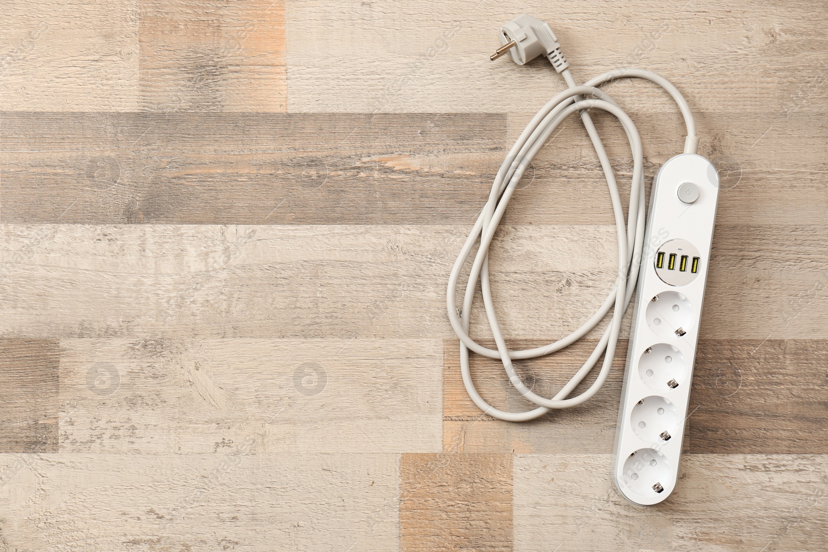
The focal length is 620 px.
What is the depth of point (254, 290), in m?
0.534
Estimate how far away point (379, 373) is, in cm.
53.2
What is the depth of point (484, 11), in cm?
53.9
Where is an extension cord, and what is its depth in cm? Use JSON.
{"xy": [629, 262], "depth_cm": 52.1}
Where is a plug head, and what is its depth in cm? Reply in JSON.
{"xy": [527, 39], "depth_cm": 51.8}
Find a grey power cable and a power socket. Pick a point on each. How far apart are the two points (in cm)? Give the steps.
Grey power cable: at (503, 196), depth ~ 52.0 cm
Power socket: at (664, 329), depth ~ 51.4 cm
Offset across the image ~ 17.4 cm
Depth offset = 52.0 - 51.4 = 0.6 cm
Total distance = sqrt(offset across the image**2 + depth offset**2) = sqrt(17.4**2 + 0.6**2) = 17.4 cm
